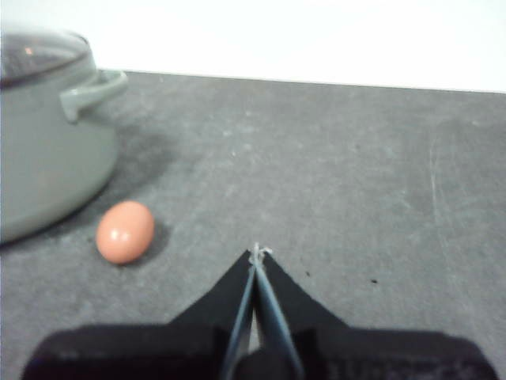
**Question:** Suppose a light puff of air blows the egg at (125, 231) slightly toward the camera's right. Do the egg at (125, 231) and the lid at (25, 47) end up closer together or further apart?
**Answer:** further apart

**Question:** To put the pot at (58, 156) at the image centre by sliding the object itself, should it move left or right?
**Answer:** right

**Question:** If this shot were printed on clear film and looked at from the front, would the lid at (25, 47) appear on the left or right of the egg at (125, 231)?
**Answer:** left

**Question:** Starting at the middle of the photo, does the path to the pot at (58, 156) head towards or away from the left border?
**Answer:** towards

